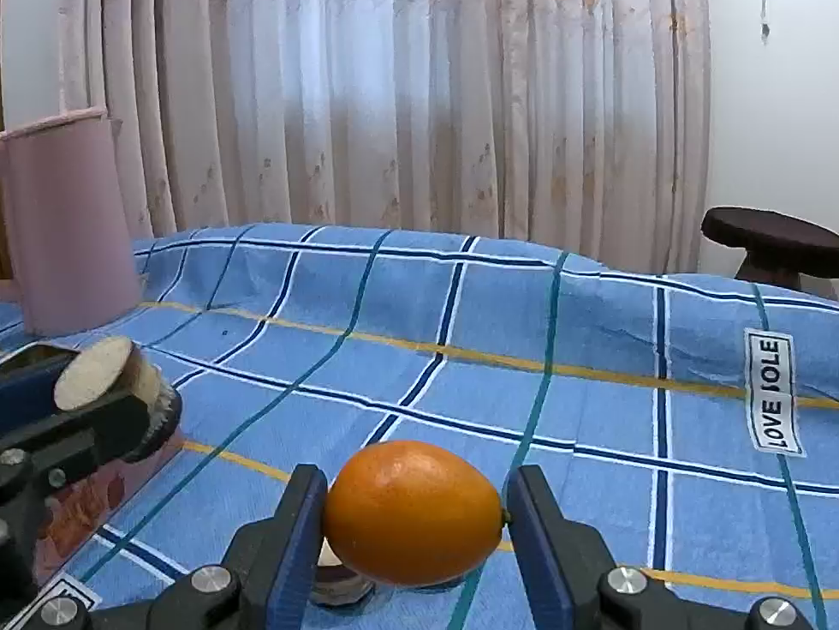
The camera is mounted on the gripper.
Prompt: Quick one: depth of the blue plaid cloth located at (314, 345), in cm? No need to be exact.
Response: 39 cm

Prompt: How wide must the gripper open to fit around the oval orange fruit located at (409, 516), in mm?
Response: 38 mm

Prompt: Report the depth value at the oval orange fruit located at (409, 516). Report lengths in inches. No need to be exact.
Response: 4 in

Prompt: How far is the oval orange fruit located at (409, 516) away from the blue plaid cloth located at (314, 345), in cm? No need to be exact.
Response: 30 cm

